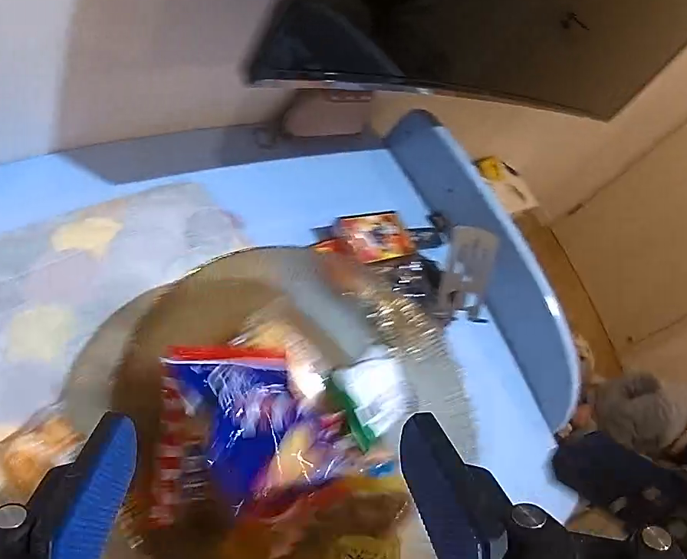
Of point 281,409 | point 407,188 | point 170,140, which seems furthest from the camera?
point 407,188

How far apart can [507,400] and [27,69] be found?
1.830 ft

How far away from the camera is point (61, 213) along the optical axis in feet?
1.08

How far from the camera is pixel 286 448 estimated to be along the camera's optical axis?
243mm

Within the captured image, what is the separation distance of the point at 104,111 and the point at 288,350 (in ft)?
0.84

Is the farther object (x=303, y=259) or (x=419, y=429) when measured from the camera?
(x=303, y=259)

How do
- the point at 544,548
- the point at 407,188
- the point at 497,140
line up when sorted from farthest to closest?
the point at 497,140
the point at 407,188
the point at 544,548

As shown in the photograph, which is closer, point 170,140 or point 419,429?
point 419,429

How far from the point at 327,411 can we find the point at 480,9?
325 mm

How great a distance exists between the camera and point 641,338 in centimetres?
186.1

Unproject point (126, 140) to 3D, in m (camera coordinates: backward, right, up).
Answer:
(-0.398, -0.200, 0.133)

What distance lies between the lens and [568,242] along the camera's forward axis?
6.654 feet

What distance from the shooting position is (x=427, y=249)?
539mm

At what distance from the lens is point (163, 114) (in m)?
0.40

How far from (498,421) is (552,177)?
1120mm

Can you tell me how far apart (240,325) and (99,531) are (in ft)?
0.84

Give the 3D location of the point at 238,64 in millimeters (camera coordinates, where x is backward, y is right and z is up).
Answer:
(-393, -89, 197)

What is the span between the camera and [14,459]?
0.692ft

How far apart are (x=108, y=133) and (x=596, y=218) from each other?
6.637 ft

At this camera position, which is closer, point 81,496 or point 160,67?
point 81,496

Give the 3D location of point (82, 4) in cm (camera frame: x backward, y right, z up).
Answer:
(-24.5, -16.7, 19.0)

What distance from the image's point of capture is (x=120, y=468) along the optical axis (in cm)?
9.7

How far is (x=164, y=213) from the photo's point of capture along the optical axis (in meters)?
0.36
